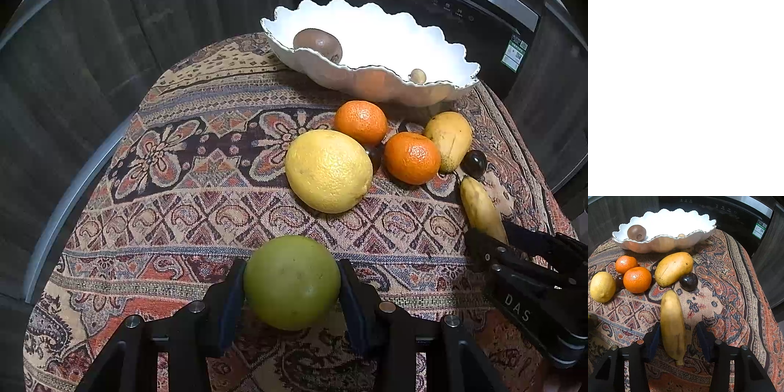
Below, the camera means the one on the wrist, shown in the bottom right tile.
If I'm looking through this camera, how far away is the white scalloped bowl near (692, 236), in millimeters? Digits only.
140

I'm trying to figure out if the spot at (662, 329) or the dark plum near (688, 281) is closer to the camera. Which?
spot at (662, 329)

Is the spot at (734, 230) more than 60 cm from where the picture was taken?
no

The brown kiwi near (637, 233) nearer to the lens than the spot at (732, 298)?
no

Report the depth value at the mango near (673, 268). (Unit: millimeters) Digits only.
139

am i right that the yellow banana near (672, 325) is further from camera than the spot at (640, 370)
yes

